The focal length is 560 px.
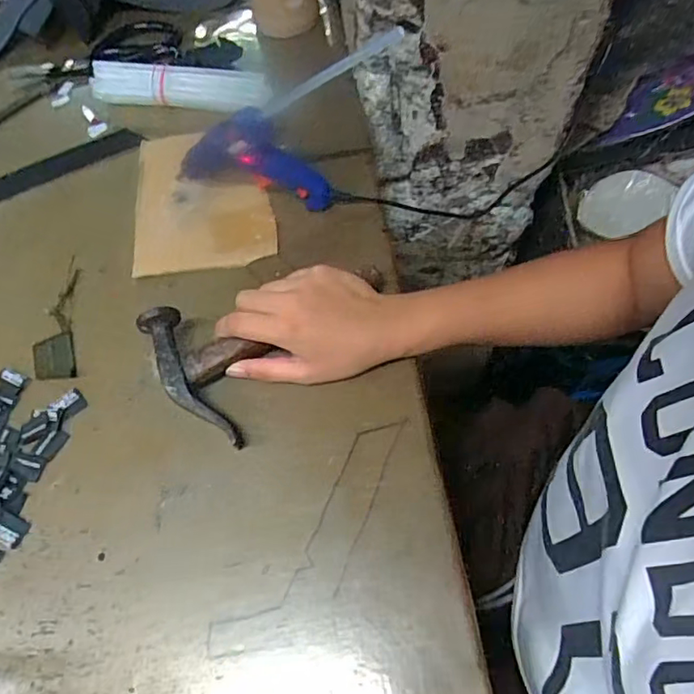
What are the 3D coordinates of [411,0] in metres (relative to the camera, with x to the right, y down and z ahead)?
(0.051, -0.277, 0.446)

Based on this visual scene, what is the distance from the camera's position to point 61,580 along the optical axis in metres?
0.38

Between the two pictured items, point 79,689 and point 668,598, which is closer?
point 668,598

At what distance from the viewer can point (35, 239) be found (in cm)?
52.9

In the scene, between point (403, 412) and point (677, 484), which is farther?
point (403, 412)

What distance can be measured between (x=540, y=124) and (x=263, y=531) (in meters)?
0.47

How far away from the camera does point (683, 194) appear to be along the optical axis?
37.0cm

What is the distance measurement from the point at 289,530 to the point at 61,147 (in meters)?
0.47

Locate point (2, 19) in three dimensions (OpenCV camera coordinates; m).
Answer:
(-0.420, -0.398, 0.679)

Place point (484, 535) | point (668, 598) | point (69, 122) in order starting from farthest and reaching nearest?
point (69, 122), point (484, 535), point (668, 598)

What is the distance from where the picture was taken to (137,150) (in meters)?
0.56

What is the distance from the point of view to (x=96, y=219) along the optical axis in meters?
0.53

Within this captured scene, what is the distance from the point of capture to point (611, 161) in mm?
770

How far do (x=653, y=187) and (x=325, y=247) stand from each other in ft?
1.64

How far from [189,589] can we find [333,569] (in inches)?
3.81

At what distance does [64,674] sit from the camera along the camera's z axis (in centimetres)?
35.1

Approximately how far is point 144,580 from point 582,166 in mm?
735

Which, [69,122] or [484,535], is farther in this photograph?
[69,122]

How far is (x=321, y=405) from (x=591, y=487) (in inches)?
7.64

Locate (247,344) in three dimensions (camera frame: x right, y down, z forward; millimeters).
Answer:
(-76, -2, 423)

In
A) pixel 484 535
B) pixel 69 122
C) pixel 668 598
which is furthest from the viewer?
pixel 69 122

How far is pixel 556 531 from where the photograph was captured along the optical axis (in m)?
0.40

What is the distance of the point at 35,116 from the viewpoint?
24.13 inches
